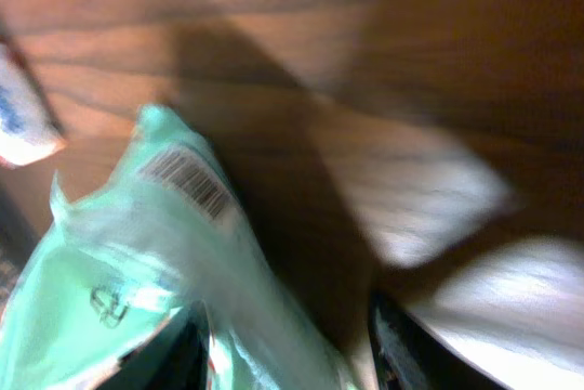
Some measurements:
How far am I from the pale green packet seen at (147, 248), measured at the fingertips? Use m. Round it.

Around 0.04m, I'd say.

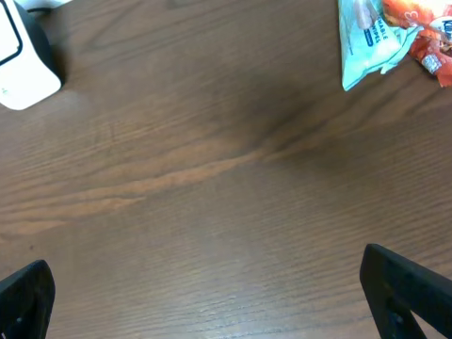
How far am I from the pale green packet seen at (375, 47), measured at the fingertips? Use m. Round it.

Around 0.30m, I'd say.

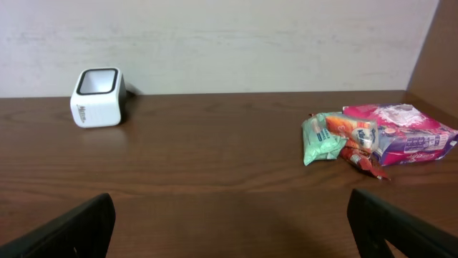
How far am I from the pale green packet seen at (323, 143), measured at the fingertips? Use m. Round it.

Around 0.32m, I'd say.

